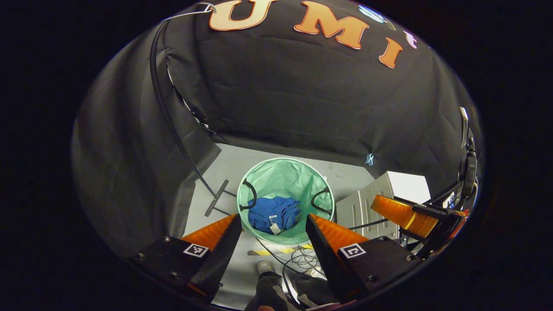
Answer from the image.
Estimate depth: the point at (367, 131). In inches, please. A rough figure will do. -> Estimated at 36 inches.
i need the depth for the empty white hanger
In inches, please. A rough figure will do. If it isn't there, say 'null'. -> null
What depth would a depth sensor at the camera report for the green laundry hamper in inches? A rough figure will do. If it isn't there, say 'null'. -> The camera is 27 inches from the green laundry hamper.
